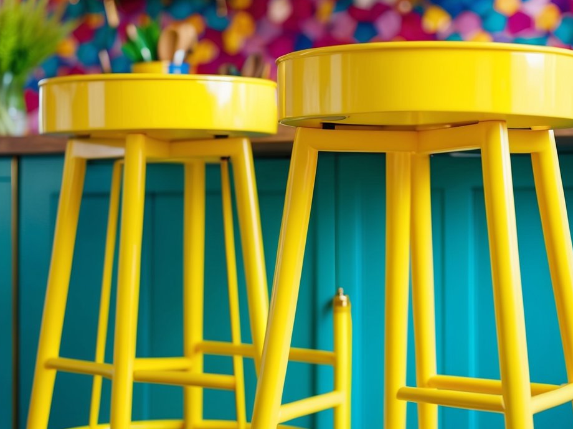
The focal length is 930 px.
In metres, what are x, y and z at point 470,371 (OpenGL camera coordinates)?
(0.39, -0.33, -1.96)

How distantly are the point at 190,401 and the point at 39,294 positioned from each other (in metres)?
0.50

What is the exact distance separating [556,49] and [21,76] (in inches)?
68.5

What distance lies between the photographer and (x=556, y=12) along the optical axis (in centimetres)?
257

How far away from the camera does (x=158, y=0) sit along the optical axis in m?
3.02

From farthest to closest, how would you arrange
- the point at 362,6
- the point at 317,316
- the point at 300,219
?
the point at 362,6 > the point at 317,316 > the point at 300,219

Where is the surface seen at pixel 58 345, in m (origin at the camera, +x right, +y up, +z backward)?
(-0.43, -0.25, -1.77)

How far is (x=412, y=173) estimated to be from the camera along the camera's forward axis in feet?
5.10

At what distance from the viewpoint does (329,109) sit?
4.24 ft

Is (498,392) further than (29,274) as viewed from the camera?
No

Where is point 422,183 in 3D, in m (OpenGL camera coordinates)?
(0.23, 0.05, -1.55)

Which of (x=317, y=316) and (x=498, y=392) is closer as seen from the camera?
(x=498, y=392)

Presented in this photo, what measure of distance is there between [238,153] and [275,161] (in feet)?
1.25

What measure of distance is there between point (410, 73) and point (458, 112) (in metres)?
0.08

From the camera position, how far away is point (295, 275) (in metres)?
1.37

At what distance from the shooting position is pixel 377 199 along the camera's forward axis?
6.65 ft

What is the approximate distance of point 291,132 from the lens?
1.89m

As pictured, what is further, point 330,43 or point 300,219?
point 330,43

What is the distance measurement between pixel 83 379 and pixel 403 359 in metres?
0.99

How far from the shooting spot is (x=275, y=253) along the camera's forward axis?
2109 millimetres

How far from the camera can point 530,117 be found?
1292 millimetres

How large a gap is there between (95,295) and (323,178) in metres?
0.63

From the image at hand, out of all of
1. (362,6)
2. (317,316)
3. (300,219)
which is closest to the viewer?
(300,219)
